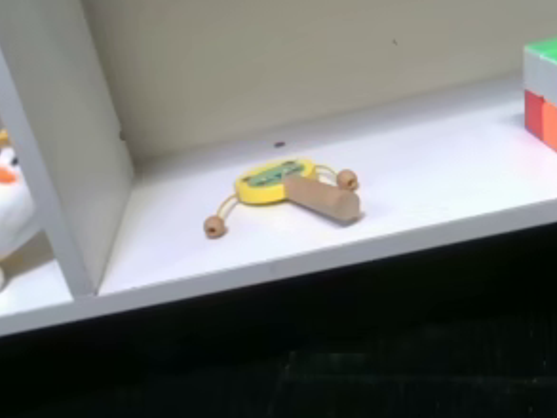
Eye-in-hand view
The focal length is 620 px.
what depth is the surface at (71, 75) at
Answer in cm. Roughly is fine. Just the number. 37
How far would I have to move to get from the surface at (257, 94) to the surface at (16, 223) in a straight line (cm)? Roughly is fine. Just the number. 22
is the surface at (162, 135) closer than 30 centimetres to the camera no
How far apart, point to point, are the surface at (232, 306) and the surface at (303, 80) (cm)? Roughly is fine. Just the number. 18
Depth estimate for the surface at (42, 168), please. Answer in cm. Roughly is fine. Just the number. 29
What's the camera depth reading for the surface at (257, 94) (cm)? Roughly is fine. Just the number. 48
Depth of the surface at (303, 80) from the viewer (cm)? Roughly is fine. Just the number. 48
